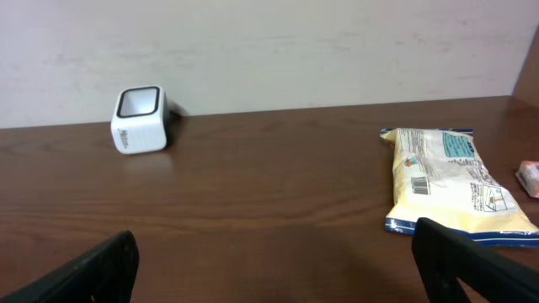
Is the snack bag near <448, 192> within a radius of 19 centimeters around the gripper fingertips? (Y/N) N.
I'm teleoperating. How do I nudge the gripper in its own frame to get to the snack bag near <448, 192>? Right 19.7 centimeters, down 9.3 centimeters and forward 17.9 centimeters.
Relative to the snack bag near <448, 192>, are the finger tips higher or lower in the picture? Lower.
